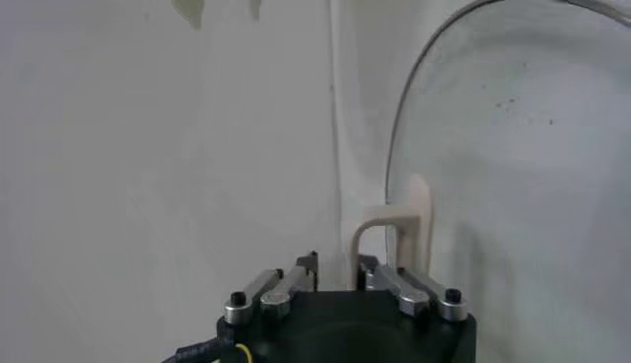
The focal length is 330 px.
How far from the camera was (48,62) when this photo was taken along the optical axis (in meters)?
0.535

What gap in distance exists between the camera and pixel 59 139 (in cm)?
54.9

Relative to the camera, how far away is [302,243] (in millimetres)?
647

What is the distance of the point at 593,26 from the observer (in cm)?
12.1

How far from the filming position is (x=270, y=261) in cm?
64.0

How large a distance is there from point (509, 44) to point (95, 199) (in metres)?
0.642

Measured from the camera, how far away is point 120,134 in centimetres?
56.4

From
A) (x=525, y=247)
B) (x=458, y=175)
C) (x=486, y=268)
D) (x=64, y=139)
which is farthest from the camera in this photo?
(x=64, y=139)

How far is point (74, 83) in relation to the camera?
1.781 feet

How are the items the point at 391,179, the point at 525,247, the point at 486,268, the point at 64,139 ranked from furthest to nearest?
1. the point at 64,139
2. the point at 391,179
3. the point at 486,268
4. the point at 525,247

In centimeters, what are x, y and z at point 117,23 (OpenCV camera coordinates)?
(-33.2, -27.5, 54.1)

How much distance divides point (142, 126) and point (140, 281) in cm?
28.4

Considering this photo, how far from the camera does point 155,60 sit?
558 millimetres

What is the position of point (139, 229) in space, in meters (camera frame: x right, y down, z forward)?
(-0.320, 0.077, 0.589)

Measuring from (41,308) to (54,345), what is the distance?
0.246 feet

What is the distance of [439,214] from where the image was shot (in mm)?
258

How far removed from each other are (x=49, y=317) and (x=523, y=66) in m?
0.776

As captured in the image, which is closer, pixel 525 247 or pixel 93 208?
pixel 525 247

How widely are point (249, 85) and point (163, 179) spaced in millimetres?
230

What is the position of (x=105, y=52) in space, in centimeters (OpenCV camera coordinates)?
(-35.6, -22.6, 54.4)

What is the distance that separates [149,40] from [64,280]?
450 millimetres

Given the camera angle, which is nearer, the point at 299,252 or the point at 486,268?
the point at 486,268

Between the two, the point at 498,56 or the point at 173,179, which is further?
the point at 173,179
